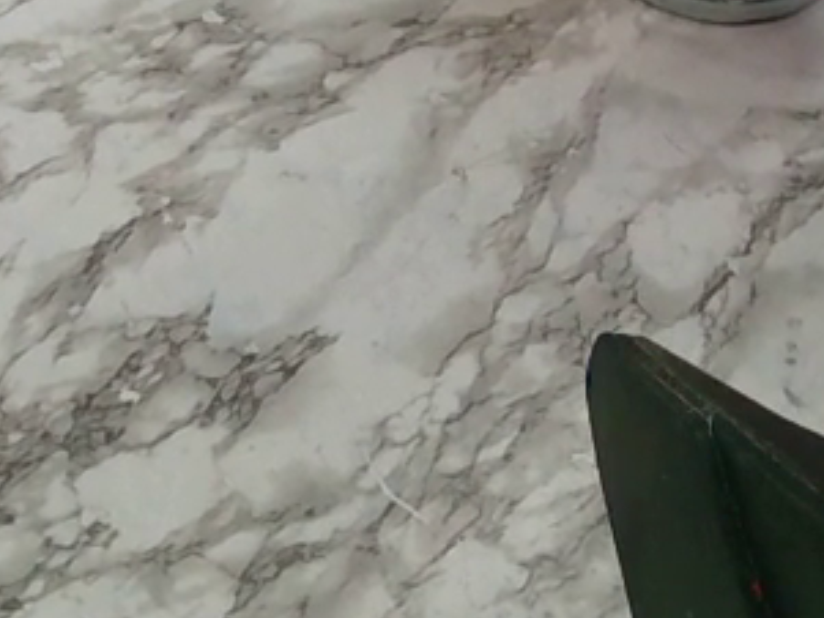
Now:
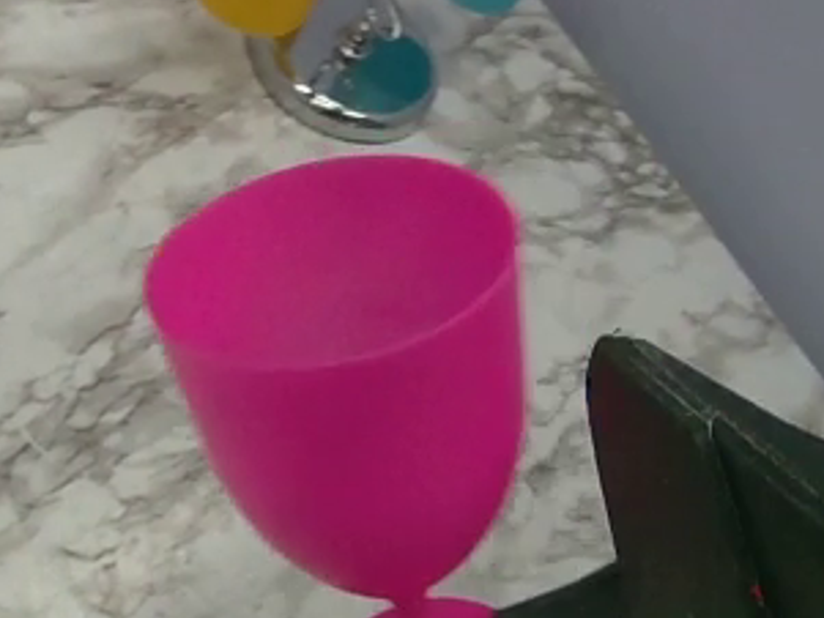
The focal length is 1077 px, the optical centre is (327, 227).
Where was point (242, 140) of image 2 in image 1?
[595, 55]
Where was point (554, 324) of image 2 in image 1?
out of view
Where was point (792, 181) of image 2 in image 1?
out of view
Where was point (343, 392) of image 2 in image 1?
moved
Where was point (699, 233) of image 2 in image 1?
out of view
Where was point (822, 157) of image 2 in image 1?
out of view
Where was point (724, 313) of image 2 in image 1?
out of view
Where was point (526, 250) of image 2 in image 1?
out of view
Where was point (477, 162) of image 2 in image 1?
out of view
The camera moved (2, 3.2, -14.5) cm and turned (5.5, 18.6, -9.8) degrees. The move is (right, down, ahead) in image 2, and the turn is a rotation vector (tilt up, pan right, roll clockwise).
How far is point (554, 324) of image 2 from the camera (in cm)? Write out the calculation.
In image 1: out of view, so can't triangulate
Estimated depth ≈ 74.2 cm
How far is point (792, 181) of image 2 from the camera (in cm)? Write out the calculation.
In image 1: out of view, so can't triangulate
Estimated depth ≈ 85.4 cm
